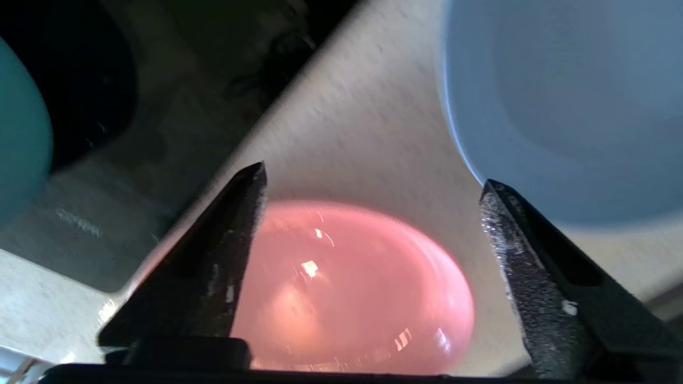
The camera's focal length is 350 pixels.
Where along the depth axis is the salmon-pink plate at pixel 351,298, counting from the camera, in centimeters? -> roughly 23.7 centimeters
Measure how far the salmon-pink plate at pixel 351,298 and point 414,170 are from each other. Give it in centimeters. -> roughly 10.3 centimeters
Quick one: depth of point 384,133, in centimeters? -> roughly 17.3 centimeters
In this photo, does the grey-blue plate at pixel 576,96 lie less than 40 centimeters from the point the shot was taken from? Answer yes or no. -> yes
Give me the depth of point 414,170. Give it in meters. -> roughly 0.187 meters
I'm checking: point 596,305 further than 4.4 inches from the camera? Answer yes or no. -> no
